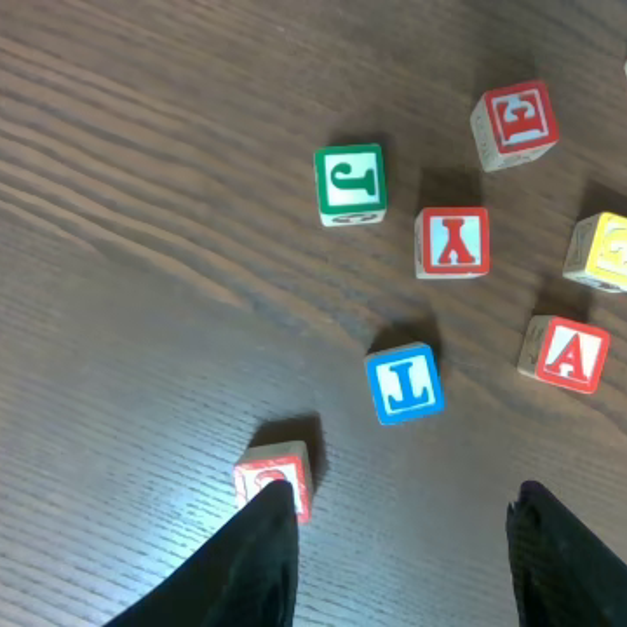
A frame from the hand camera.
**Question:** Which half of the photo should I crop off to remove the yellow block near (626, 241), right or left?
**Answer:** right

**Question:** From the camera's spot, on which side of the yellow block near (626, 241) should I tell someone to look for the green-lettered block near (347, 164), right or left?
**Answer:** left

